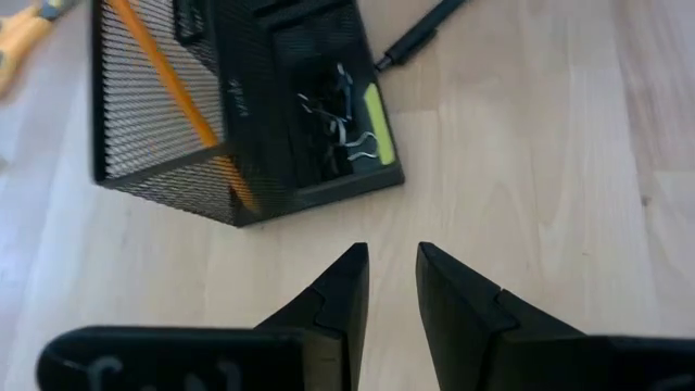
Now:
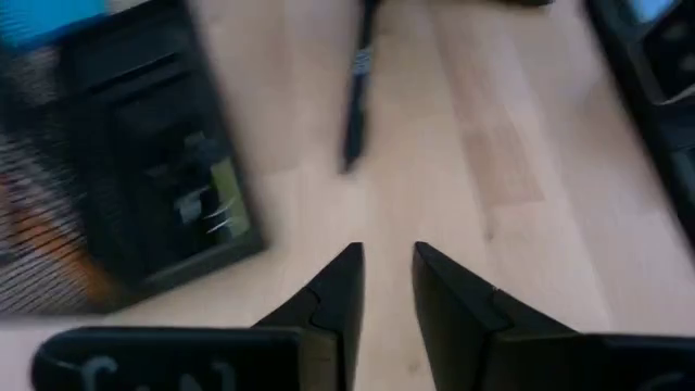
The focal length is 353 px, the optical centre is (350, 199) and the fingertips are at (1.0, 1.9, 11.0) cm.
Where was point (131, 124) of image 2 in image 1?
[288, 49]
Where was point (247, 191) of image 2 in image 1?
[390, 125]
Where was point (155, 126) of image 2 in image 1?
[306, 52]
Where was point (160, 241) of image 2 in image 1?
[308, 161]
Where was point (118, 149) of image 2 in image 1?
[278, 70]
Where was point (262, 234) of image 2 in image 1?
[402, 168]
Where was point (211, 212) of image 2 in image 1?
[353, 140]
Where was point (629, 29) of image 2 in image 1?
out of view
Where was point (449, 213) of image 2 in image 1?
[602, 170]
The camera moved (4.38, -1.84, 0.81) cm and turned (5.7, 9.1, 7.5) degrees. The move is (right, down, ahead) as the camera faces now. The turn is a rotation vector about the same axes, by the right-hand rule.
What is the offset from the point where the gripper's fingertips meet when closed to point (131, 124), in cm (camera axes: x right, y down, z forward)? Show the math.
Same point in image 1: (288, 49)
Lens distortion: small
Without the rotation = (288, 49) rotated by (-5.7, -9.1, -7.5) degrees = (214, 96)
Disparity in x = 214 - 131 = 83 px
Pixels from centre = 214 - 350 = -136 px
Depth = (focal length * move right - pixels from centre * move ahead) / disparity = (353 * 4.38 - (-136) * 0.81) / 83 = (1546.14 - (-110.16)) / 83 = 1656.3 / 83 = 20.0 cm
Right of the camera = (x - centre x) * depth / focal length = (131 - 350) * 20.0 / 353 = -12.4 cm
Down from the camera = (y - centre y) * depth / focal length = (124 - 199) * 20.0 / 353 = -4.2 cm
From the fingertips = (right, down, depth) - fingertips = (-12.4, -4.2, 20.0) - (1.0, 1.9, 11.0) = (-13.4, -6.1, 9.0) cm
If I closed now, would that point be between the fingertips? no
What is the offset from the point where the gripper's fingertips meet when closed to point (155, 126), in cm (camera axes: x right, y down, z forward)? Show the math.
Same point in image 1: (306, 52)
Lens distortion: small
Without the rotation = (306, 52) rotated by (-5.7, -9.1, -7.5) degrees = (233, 98)
Disparity in x = 233 - 155 = 78 px
Pixels from centre = 233 - 350 = -117 px
Depth = (focal length * move right - pixels from centre * move ahead) / disparity = (353 * 4.38 - (-117) * 0.81) / 78 = (1546.14 - (-94.77)) / 78 = 1640.91 / 78 = 21.0 cm
Right of the camera = (x - centre x) * depth / focal length = (155 - 350) * 21.0 / 353 = -11.6 cm
Down from the camera = (y - centre y) * depth / focal length = (126 - 199) * 21.0 / 353 = -4.3 cm
From the fingertips = (right, down, depth) - fingertips = (-11.6, -4.3, 21.0) - (1.0, 1.9, 11.0) = (-12.6, -6.2, 10.0) cm
If I closed now, would that point be between the fingertips? no
